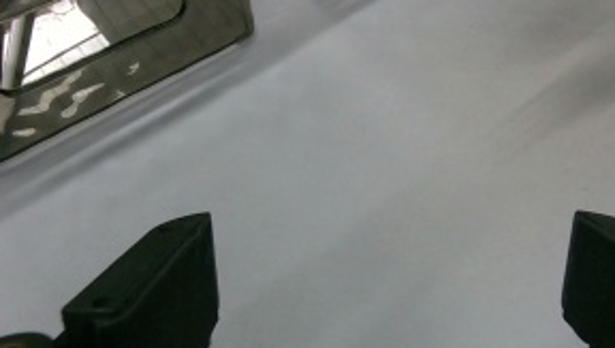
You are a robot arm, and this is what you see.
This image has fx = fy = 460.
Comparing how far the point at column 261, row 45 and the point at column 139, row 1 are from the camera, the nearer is the point at column 139, row 1.
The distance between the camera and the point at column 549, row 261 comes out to 0.185 m.
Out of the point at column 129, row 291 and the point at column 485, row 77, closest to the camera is the point at column 129, row 291.
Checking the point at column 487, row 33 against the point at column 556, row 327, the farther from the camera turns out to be the point at column 487, row 33.
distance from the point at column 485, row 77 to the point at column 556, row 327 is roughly 0.126 m
